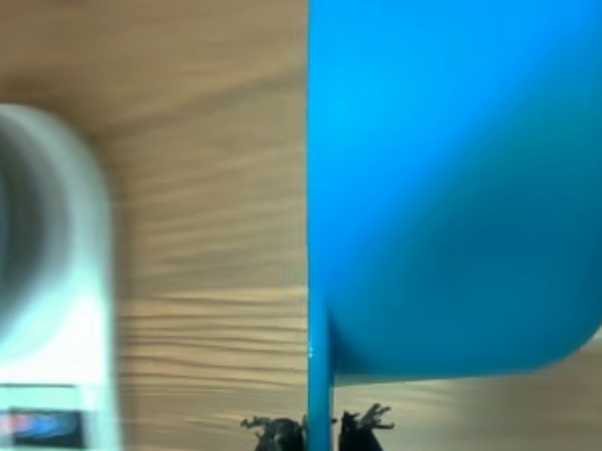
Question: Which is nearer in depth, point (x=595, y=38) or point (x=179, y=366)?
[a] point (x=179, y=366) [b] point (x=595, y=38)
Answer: b

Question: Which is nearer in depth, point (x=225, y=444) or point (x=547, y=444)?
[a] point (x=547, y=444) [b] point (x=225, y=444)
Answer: a

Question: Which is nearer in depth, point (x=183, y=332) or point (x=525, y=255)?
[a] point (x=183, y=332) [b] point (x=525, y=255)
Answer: b

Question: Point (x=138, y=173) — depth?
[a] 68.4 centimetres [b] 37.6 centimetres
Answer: b

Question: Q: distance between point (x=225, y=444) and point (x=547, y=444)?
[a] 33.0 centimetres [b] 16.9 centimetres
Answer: b

